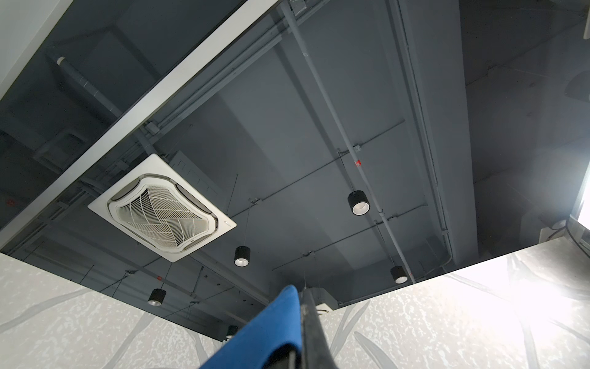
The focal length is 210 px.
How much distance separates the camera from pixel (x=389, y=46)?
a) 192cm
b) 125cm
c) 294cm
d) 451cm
a)
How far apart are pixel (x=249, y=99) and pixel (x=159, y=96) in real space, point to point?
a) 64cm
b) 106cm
b)
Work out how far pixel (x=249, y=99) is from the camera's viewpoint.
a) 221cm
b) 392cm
a)
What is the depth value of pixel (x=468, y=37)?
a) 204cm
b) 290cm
a)
